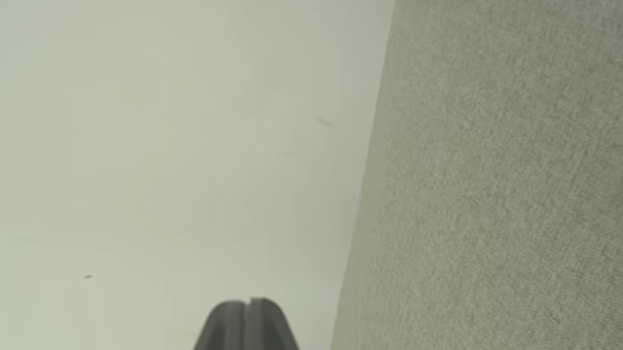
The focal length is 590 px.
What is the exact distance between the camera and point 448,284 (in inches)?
11.88

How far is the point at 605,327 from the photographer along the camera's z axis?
18.8 cm

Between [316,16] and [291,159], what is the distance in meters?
0.128

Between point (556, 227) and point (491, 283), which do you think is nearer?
point (556, 227)

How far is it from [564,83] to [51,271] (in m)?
0.515

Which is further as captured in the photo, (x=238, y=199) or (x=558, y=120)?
(x=238, y=199)

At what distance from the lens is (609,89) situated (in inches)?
8.15

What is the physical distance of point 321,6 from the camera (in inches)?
21.94

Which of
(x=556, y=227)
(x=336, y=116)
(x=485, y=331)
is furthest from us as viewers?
(x=336, y=116)

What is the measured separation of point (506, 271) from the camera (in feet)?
0.819

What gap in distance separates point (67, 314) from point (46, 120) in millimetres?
201

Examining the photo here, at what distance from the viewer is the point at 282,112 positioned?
579mm

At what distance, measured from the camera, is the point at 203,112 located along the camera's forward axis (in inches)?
22.39

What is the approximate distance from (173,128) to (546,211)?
40.7 cm

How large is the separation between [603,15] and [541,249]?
0.081 metres

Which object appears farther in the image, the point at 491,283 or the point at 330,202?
the point at 330,202

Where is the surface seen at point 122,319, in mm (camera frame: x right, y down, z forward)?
(-206, 153, 608)

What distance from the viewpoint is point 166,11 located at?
0.541 meters

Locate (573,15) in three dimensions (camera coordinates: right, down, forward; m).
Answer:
(0.093, -0.056, 0.234)

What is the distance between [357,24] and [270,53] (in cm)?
8.1

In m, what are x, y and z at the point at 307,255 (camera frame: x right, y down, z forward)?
(-0.005, 0.085, 0.625)

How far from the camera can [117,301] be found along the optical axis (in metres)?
0.602

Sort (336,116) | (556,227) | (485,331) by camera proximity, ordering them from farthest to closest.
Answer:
(336,116) > (485,331) > (556,227)
